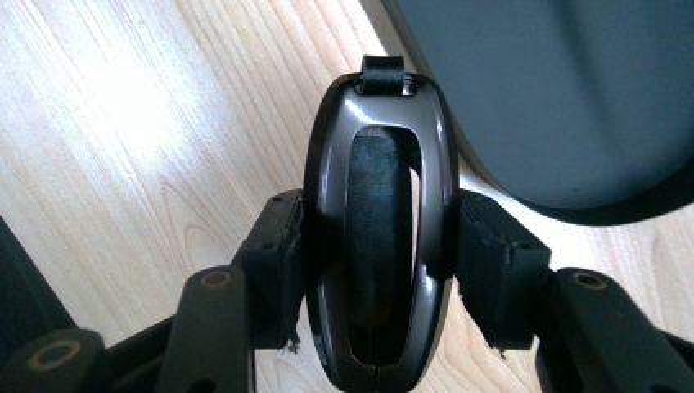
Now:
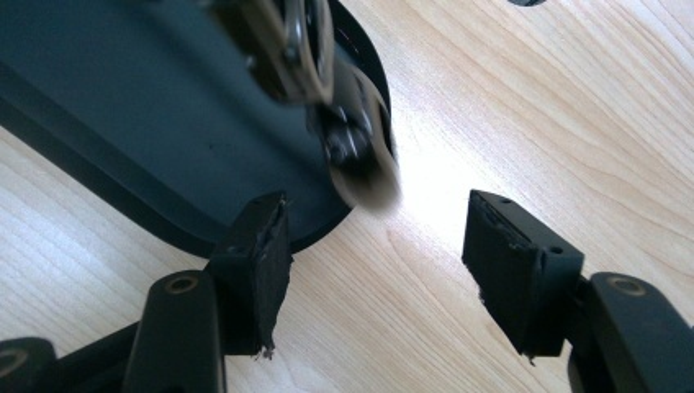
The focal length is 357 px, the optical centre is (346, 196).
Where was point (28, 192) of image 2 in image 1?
[328, 47]
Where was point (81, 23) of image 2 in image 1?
out of view
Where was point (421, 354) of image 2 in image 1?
hidden
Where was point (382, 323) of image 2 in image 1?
hidden
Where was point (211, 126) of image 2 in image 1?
[541, 53]
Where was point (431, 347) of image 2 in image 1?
hidden
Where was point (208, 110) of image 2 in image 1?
[547, 34]
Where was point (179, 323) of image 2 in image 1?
on the gripper
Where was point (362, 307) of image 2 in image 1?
hidden
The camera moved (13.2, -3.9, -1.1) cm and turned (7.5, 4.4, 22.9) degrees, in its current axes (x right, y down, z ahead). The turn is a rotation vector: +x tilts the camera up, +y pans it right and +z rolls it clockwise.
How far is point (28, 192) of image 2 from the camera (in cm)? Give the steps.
Same point in image 1: (328, 47)
Lens distortion: small
With the camera's turn undone = (328, 47) rotated by (-7.5, -4.4, -22.9) degrees = (256, 120)
Parallax in x = 256 − 28 = 228 px
Pixels from centre = 256 − 346 = -90 px
Depth = (focal length × move right − pixels from centre × move ahead) ÷ parallax = (357 × 13.2 − (-90) × (-1.1)) ÷ 228 = (4712.4 − 99) ÷ 228 = 4613.4 ÷ 228 = 20.2 cm
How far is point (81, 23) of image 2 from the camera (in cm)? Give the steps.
Same point in image 1: out of view, so can't triangulate
Estimated depth ≈ 19.8 cm
